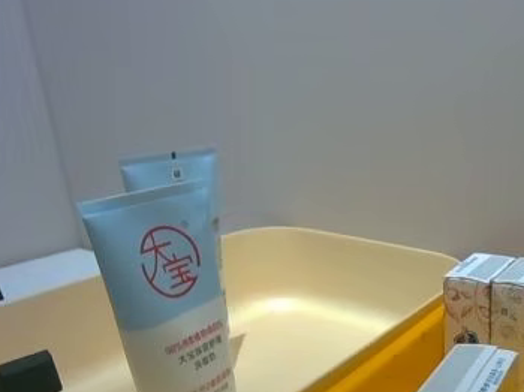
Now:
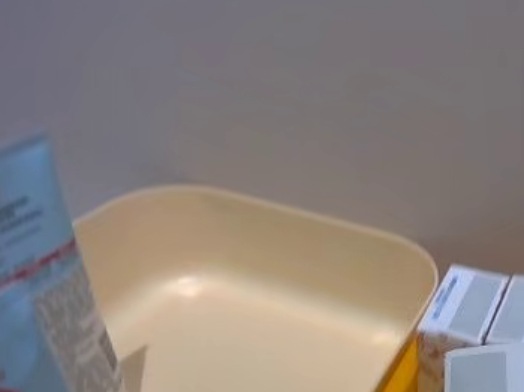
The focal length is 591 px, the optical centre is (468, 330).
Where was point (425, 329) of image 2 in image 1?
[450, 276]
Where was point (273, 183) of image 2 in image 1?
[351, 220]
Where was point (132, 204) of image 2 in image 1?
[250, 236]
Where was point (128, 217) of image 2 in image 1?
[246, 245]
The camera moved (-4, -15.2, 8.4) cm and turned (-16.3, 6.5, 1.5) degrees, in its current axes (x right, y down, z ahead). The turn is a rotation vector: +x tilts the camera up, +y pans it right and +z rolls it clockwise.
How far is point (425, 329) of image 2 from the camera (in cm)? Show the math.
In image 1: (450, 276)
Lens distortion: small
Without the rotation = (450, 276) rotated by (16.3, -6.5, -1.5) degrees = (374, 97)
Parallax in y = 97 - 329 = -232 px
Pixels from centre = 97 - 330 = -233 px
Depth = (focal length * move down - pixels from centre * move ahead) / parallax = (591 * (-15.2) - (-233) * 8.4) / (-232) = (-8983.2 - (-1957.2)) / (-232) = -7026 / (-232) = 30.3 cm
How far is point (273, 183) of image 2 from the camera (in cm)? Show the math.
In image 1: (351, 220)
Lens distortion: small
Without the rotation = (351, 220) rotated by (16.3, -6.5, -1.5) degrees = (257, 28)
Parallax in y = 28 - 183 = -155 px
Pixels from centre = 28 - 330 = -302 px
Depth = (focal length * move down - pixels from centre * move ahead) / parallax = (591 * (-15.2) - (-302) * 8.4) / (-155) = (-8983.2 - (-2536.8)) / (-155) = -6446.4 / (-155) = 41.6 cm
